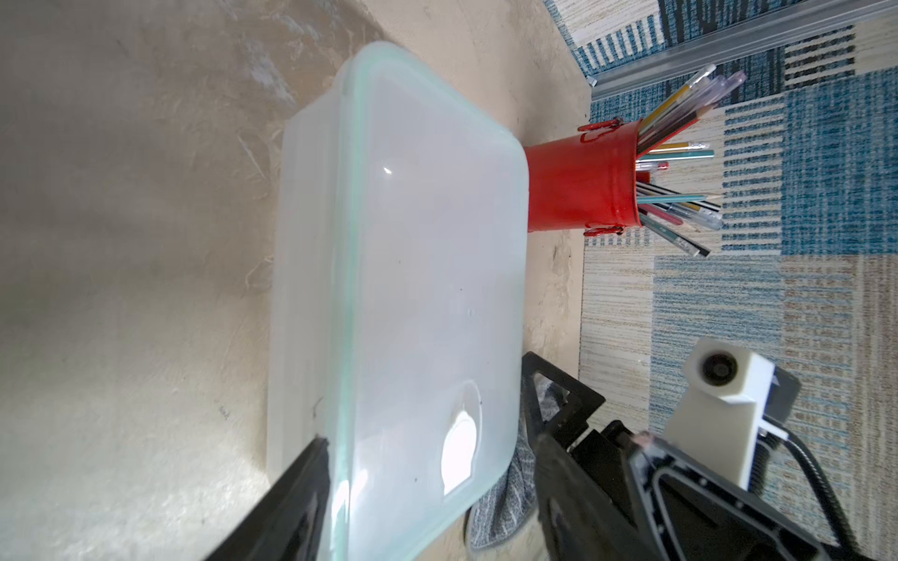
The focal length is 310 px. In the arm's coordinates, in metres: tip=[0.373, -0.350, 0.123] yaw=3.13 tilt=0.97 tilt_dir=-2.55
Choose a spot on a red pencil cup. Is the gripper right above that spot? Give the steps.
Red pencil cup: pixel (584, 166)
Going straight down, the gripper lands at: (367, 419)
Offset right in the picture ≈ 0.244 m
Offset up in the picture ≈ 0.147 m
Picture right, in the arm's axes = (cos(yaw), sin(yaw)) = (cos(3.13), sin(3.13)) = (-1.000, 0.012)
Picture up, in the arm's axes = (-sin(yaw), cos(yaw)) = (-0.012, -1.000)
Move = offset right · picture right + offset up · picture up = 0.244 · (-1.000, 0.012) + 0.147 · (-0.012, -1.000) = (-0.246, -0.144) m
Goal = tip + move = (0.373, -0.350) + (-0.246, -0.144) = (0.127, -0.494) m
Length of the move = √((-0.246)² + (-0.144)²) = 0.285 m
Lined up (within 0.02 m)? 0.285 ≥ 0.02, so no
